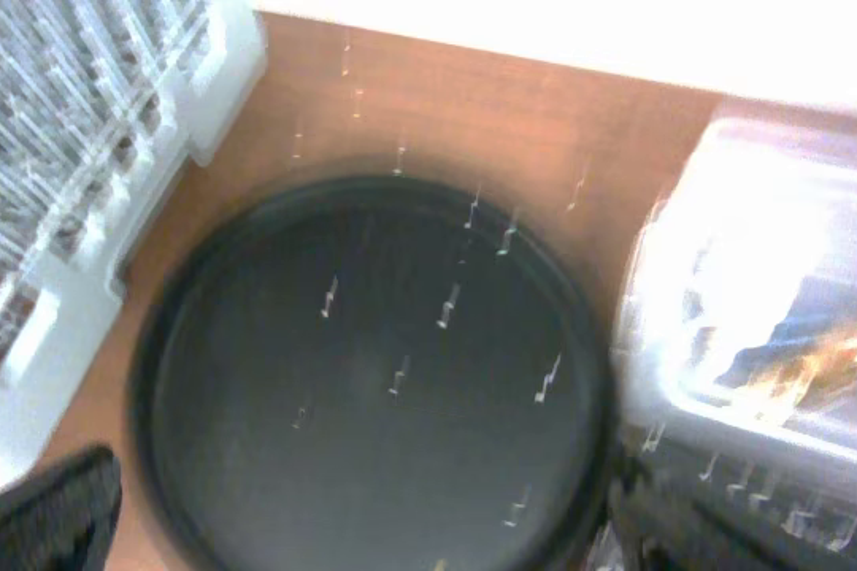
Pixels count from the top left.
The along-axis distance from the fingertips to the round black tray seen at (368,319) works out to 29.1 cm.
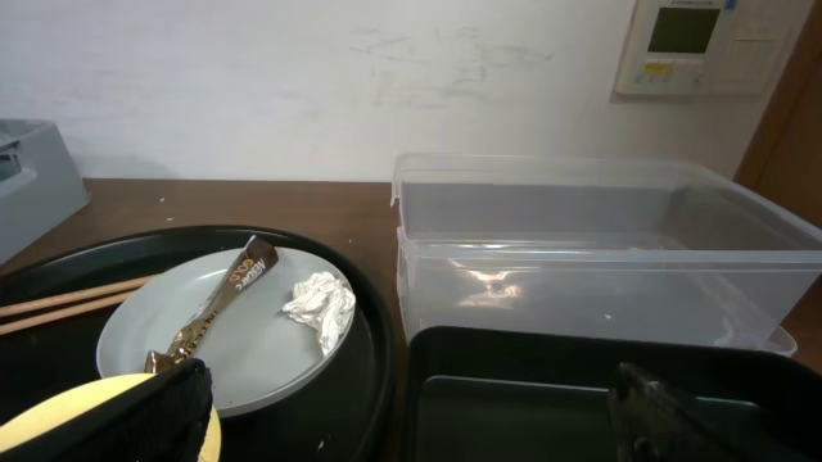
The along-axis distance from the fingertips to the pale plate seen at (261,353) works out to 17.7 cm.
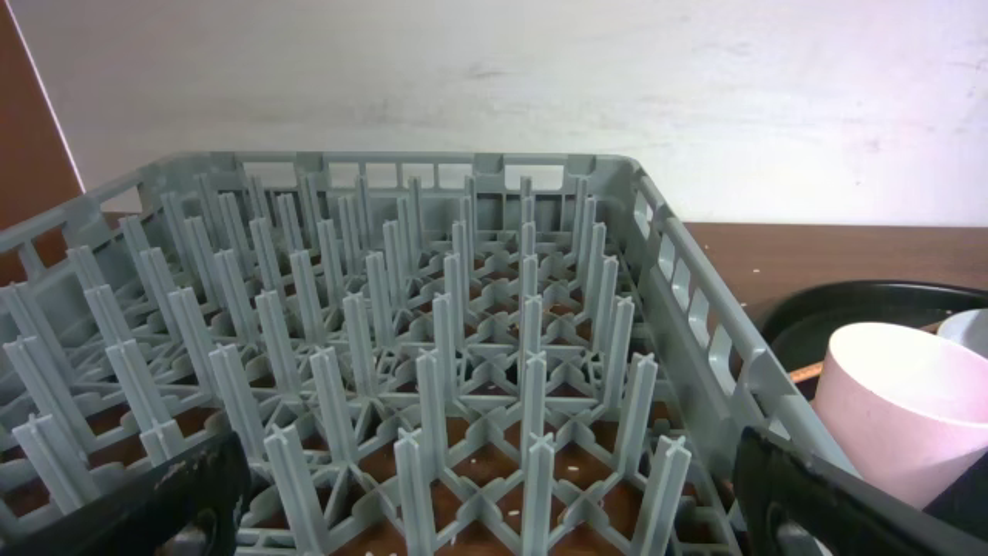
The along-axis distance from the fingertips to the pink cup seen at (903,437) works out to 10.2 cm.
